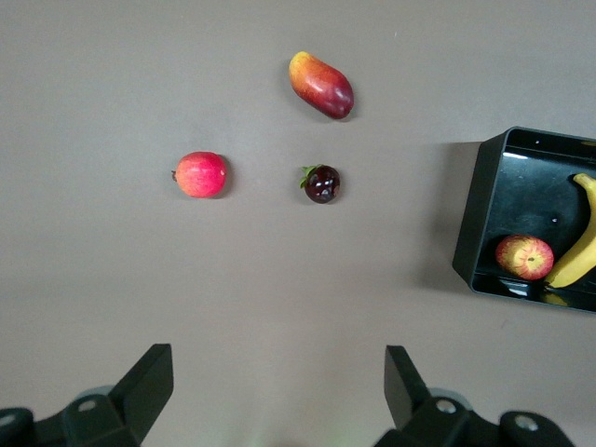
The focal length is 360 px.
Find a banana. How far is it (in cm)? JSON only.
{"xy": [577, 256], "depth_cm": 57.7}
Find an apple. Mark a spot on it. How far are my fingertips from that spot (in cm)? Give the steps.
Where the fingertips would meet: at (278, 363), depth: about 16.4 cm
Apple: at (524, 257), depth: about 55.0 cm
Ahead = object depth - fingertip depth = 55.0 - 16.4 = 38.6 cm
Right of the fingertips: about 35.4 cm
Down from the fingertips: about -1.6 cm
Total distance = sqrt(ahead^2 + right^2 + down^2) = sqrt(38.6^2 + 35.4^2 + (-1.6)^2) = 52.4 cm
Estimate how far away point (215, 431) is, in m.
0.70
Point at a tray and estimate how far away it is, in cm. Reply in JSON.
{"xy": [480, 214], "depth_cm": 53.5}
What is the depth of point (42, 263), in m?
0.67
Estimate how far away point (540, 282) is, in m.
0.62
